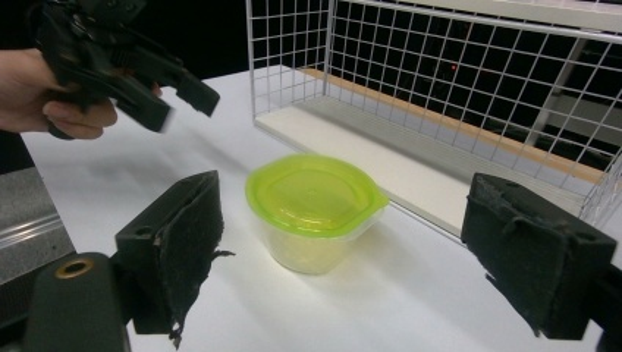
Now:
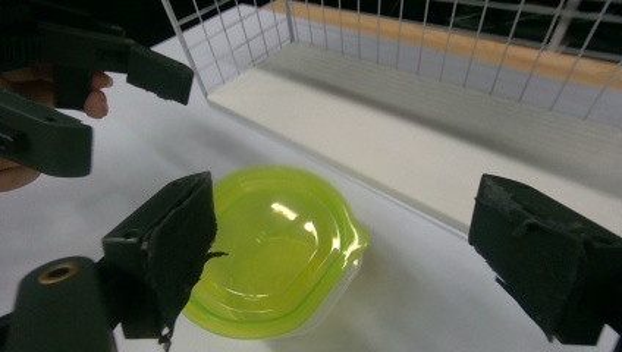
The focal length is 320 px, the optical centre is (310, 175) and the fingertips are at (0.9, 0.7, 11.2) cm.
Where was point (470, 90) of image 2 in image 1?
[456, 148]
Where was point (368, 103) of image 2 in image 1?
[382, 143]
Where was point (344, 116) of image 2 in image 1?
[362, 148]
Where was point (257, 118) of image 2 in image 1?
[295, 137]
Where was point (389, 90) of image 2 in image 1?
[398, 138]
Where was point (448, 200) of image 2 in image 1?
[443, 210]
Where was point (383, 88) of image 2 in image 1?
[394, 137]
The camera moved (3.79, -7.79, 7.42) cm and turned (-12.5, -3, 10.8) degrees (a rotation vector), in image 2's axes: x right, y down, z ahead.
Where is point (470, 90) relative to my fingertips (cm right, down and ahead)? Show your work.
Same point in image 1: (456, 148)
Lens distortion: small
Without the rotation = (456, 148) rotated by (12.5, 3, -10.8) degrees = (470, 42)
Parallax in y = 42 - 90 = -48 px
Pixels from centre = 42 - 175 = -133 px
Depth = (focal length * move down - pixels from centre * move ahead) / parallax = (320 * (-7.79) - (-133) * 7.42) / (-48) = (-2492.8 - (-986.86)) / (-48) = -1505.94 / (-48) = 31.4 cm
Right of the camera ~ 15.8 cm
Down from the camera ~ -8.5 cm
From the fingertips = (right, down, depth) - fingertips = (15.8, -8.5, 31.4) - (0.9, 0.7, 11.2) = (14.9, -9.2, 20.2) cm
Would closing now pinch that exact spot? no
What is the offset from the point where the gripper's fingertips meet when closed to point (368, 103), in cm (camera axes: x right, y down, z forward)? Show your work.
Same point in image 1: (382, 143)
Lens distortion: small
Without the rotation = (382, 143) rotated by (12.5, 3, -10.8) degrees = (389, 53)
Parallax in y = 53 - 103 = -50 px
Pixels from centre = 53 - 175 = -122 px
Depth = (focal length * move down - pixels from centre * move ahead) / parallax = (320 * (-7.79) - (-122) * 7.42) / (-50) = (-2492.8 - (-905.24)) / (-50) = -1587.56 / (-50) = 31.8 cm
Right of the camera = (x - centre x) * depth / focal length = (368 - 310) * 31.8 / 320 = 5.8 cm
Down from the camera = (y - centre y) * depth / focal length = (103 - 175) * 31.8 / 320 = -7.2 cm
From the fingertips = (right, down, depth) - fingertips = (5.8, -7.2, 31.8) - (0.9, 0.7, 11.2) = (4.9, -7.9, 20.6) cm
Would closing now pinch that exact spot? no
